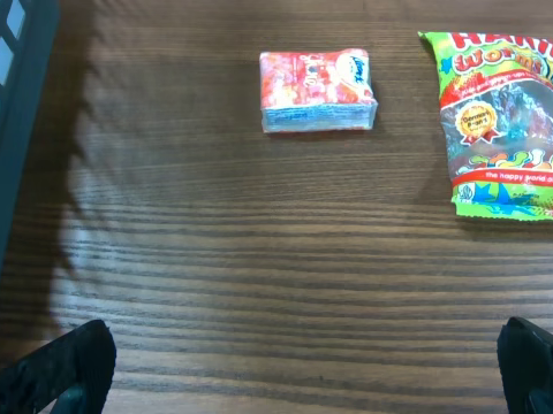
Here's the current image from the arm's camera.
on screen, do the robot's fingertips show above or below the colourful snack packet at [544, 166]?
below

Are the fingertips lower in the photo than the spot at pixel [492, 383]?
no

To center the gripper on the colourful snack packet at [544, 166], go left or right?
right

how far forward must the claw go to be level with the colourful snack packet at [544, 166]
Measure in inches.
5.1 inches

